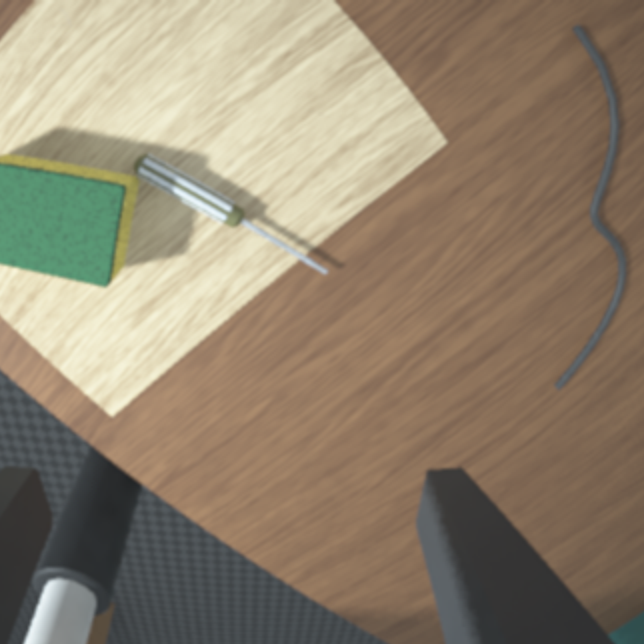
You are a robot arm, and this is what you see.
Prompt: Say whether the sponge at 53,219 is less than 50 cm from the pincer tips. Return JSON.
Response: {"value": true}

Prompt: Does the end effector need a leftward or rightward shift to align with the point at 611,369? Return JSON.
Response: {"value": "right"}

Prompt: Exercise: find the lateral displacement from the fingertips to the screwdriver at 205,201. (Unit: cm) Return JSON. Positive means right.
Response: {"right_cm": -3.2}

Prompt: How far in front of the tool tip does the screwdriver at 205,201 sit along the tool axis, ignoring sideways offset (cm)? Return JSON.
Response: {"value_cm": 23.3}

Prompt: How should I move, left or right, to get my gripper in line with the point at 89,249? Return JSON.
Response: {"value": "left"}

